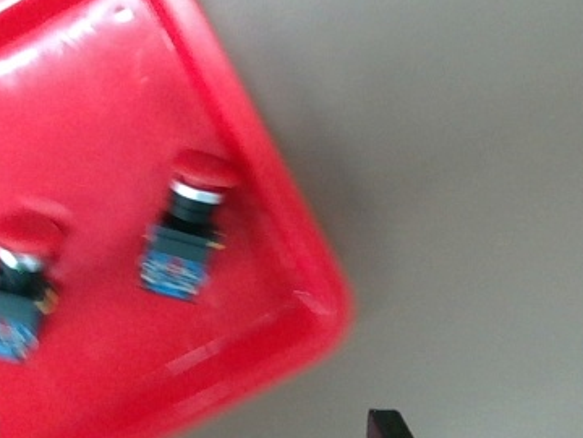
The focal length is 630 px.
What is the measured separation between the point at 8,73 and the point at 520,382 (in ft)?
1.261

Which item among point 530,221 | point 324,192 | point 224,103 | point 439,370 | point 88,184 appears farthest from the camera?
point 439,370

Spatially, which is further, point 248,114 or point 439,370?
point 439,370

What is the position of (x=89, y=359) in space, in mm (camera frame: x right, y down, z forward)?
(-129, 90, 395)

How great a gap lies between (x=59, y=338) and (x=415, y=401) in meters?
0.241

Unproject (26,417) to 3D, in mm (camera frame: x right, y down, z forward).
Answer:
(-174, 130, 401)

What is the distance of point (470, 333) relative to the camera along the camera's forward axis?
0.432 m

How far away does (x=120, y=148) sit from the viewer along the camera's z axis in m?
0.353

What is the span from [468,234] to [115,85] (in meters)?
0.235

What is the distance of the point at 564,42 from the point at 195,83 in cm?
21.5

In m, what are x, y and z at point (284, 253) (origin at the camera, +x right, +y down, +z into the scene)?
(-0.005, 0.021, 0.392)

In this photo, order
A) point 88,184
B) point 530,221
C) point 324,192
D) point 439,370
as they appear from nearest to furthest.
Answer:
point 88,184, point 324,192, point 530,221, point 439,370

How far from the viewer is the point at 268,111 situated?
361 mm

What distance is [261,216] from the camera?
0.381 meters

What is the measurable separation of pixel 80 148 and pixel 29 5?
0.277 ft

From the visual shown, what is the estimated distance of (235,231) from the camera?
1.255ft

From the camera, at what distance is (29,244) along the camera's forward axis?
1.131 feet

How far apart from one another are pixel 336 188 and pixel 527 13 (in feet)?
0.481

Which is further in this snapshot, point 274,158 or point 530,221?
point 530,221

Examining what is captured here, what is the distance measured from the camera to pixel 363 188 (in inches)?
15.20

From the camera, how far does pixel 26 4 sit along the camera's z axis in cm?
29.6

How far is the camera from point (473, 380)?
0.445 m
